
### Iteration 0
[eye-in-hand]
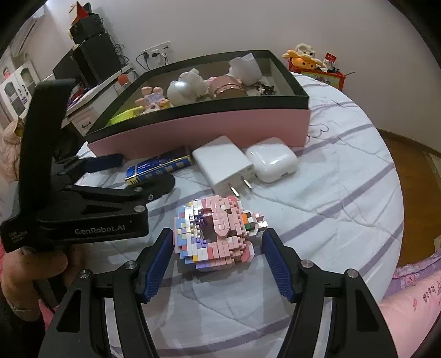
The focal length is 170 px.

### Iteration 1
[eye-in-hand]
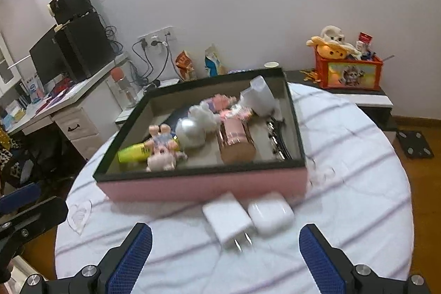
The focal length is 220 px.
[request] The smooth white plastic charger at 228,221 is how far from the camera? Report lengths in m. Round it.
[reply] 0.22 metres, roughly.
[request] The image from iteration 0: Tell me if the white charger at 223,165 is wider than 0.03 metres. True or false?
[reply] true
